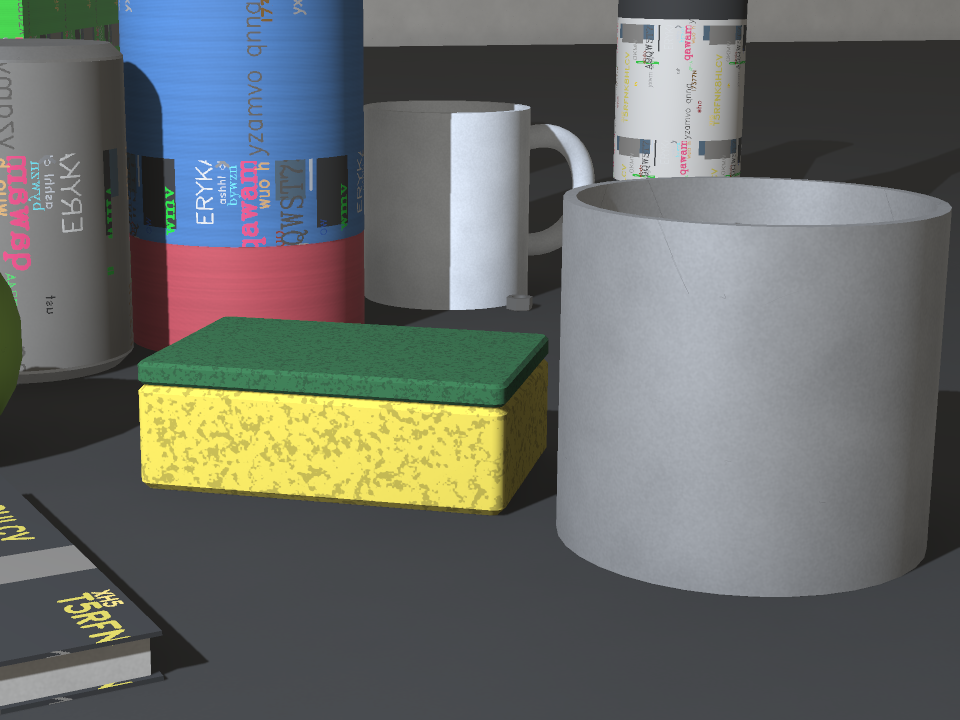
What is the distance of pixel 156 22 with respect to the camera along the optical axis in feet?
1.888

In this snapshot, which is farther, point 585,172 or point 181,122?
point 585,172

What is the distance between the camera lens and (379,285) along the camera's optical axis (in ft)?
2.281

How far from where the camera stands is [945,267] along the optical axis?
38.2cm

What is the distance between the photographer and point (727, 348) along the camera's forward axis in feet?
1.182

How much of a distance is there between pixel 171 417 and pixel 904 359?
187 mm

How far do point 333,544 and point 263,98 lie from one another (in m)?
0.223

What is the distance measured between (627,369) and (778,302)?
0.038 metres

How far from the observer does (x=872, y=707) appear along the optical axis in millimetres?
316

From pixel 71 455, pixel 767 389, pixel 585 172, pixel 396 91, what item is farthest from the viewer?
pixel 396 91

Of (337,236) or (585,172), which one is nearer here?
(337,236)

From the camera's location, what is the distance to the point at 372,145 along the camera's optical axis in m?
0.687

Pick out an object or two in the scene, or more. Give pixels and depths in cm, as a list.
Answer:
- nut (519, 302): 68.3 cm
- mug (749, 381): 36.1 cm

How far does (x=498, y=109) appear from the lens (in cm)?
72.4

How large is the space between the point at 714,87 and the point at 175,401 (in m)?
0.400

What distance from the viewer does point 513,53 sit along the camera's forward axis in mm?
2918

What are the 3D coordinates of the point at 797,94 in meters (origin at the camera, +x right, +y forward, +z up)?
(0.374, 1.971, 0.313)

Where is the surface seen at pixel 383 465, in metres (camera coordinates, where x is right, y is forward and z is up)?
(-0.025, 0.427, -0.027)
